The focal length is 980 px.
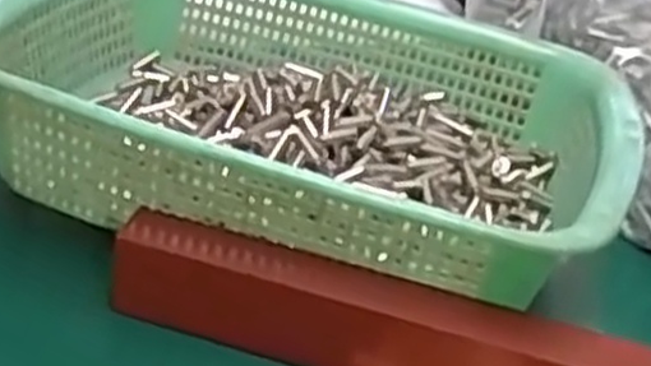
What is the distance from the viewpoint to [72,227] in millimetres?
432

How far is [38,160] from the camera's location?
0.41 meters

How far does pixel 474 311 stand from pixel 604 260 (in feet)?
0.55

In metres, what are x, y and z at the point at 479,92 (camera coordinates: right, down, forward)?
(0.085, -0.050, 0.549)

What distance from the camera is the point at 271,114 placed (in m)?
0.45

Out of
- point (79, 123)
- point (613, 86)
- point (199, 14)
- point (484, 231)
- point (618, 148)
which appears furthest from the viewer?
point (199, 14)

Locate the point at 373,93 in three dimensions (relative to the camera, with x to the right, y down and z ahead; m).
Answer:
(0.023, -0.043, 0.478)

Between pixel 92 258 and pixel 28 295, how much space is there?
3.1cm

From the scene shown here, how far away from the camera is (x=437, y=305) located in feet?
1.25

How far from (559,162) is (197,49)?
0.710ft

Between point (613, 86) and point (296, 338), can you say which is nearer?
point (296, 338)

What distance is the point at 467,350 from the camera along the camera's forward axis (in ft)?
1.20

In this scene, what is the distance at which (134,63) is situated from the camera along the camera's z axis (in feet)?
1.86

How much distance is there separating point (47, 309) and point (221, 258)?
0.09 meters

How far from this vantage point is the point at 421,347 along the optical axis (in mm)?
372

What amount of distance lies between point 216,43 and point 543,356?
0.972ft

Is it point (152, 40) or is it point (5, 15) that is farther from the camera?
point (152, 40)

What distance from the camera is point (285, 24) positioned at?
567mm

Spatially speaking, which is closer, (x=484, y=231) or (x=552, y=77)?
(x=484, y=231)

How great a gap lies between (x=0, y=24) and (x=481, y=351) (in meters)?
0.26

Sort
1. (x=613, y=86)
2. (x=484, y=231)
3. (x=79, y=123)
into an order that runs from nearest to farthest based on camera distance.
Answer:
1. (x=484, y=231)
2. (x=79, y=123)
3. (x=613, y=86)

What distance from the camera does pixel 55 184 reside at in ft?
1.37

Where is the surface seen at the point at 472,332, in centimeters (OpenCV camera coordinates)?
(5.5, 5.6, 36.6)
